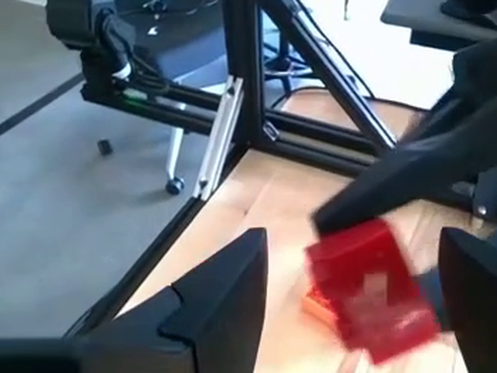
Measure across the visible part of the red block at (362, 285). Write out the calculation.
True size ~ 3.3 cm
Edges: (335, 233), (398, 354)
Size in the image = sqrt((398 - 335)**2 + (354 - 233)**2) = 136 px
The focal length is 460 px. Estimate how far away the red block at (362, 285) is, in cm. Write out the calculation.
Depth = focal length * true size / size in the image = 460 * 3.3 / 136 = 11.2 cm
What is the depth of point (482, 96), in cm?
13.6
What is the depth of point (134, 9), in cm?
147.9
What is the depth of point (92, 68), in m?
0.656
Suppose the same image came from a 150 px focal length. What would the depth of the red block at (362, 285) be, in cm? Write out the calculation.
Depth = focal length * true size / size in the image = 150 * 3.3 / 136 = 3.6 cm
